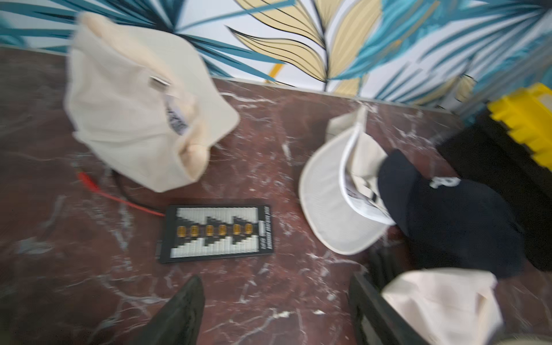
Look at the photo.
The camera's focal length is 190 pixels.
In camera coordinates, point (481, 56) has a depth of 51.1cm.
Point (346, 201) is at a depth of 32.9cm.
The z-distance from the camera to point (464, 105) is 65.8cm.
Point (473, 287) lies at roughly 24.1cm from the camera.
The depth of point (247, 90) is 41.0cm.
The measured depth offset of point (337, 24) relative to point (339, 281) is 9.3cm.
